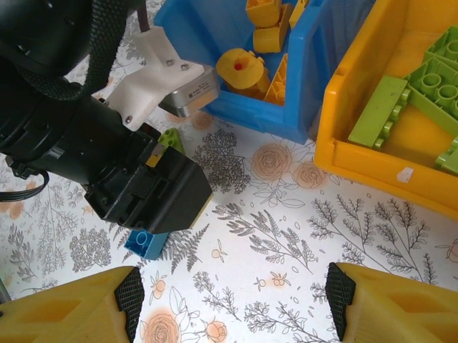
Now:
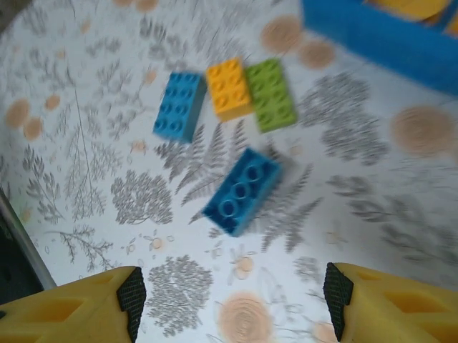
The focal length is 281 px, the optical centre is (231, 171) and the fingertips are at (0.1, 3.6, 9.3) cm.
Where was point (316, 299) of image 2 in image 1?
[208, 304]
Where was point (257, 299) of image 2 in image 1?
[169, 312]
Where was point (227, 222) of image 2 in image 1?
[143, 250]
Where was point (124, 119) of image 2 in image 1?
[79, 190]
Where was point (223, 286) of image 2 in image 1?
[145, 307]
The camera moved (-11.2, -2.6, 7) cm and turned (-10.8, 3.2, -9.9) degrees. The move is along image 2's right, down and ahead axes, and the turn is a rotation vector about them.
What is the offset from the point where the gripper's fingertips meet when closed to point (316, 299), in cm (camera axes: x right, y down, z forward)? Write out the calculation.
Same point in image 1: (208, 304)
Lens distortion: small
Without the rotation = (208, 304) rotated by (10.8, -3.2, 9.9) degrees = (177, 238)
Disparity in x = 177 - 316 = -139 px
Pixels from centre = 177 - 231 = -54 px
Depth = (focal length * move right - pixels from centre * move ahead) / disparity = (281 * (-11.2) - (-54) * 7) / (-139) = (-3147.2 - (-378)) / (-139) = -2769.2 / (-139) = 19.9 cm
Right of the camera ~ 6.1 cm
Down from the camera ~ 9.2 cm
From the fingertips = (right, down, depth) - fingertips = (6.1, 9.2, 19.9) - (0.1, 3.6, 9.3) = (6.0, 5.6, 10.6) cm
Between the fingers? no
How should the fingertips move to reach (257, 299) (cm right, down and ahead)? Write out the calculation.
Same point in image 1: (169, 312)
Lens distortion: small
Without the rotation = (169, 312) rotated by (10.8, -3.2, 9.9) degrees = (139, 240)
Disparity in x = 139 - 257 = -118 px
Pixels from centre = 139 - 231 = -92 px
Depth = (focal length * move right - pixels from centre * move ahead) / disparity = (281 * (-11.2) - (-92) * 7) / (-118) = (-3147.2 - (-644)) / (-118) = -2503.2 / (-118) = 21.2 cm
Right of the camera ~ 2.1 cm
Down from the camera ~ 9.8 cm
From the fingertips = (right, down, depth) - fingertips = (2.1, 9.8, 21.2) - (0.1, 3.6, 9.3) = (2.0, 6.2, 11.9) cm
Between the fingers? no
